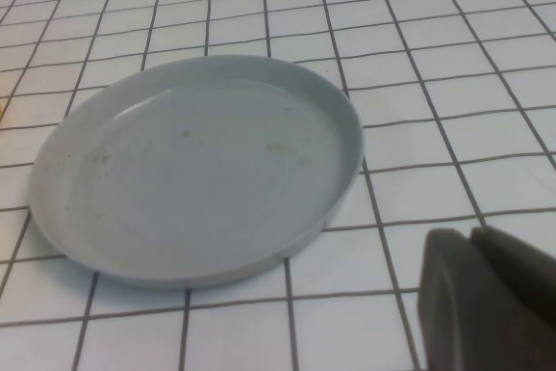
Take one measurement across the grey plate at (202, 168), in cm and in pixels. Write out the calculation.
Real size: about 19.7 cm
Edges: (33, 214), (362, 131)
Size in pixels = sqrt((362 - 33)^2 + (214 - 131)^2) = 339 px
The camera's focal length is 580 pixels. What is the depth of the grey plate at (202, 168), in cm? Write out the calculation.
Distance from the camera = focal length * real size / size in pixels = 580 * 19.7 / 339 = 33.7 cm
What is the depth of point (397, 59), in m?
0.44
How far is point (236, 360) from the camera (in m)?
0.27
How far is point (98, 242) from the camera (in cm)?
33.1
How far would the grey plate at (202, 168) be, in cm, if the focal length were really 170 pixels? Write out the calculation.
Distance from the camera = focal length * real size / size in pixels = 170 * 19.7 / 339 = 9.9 cm
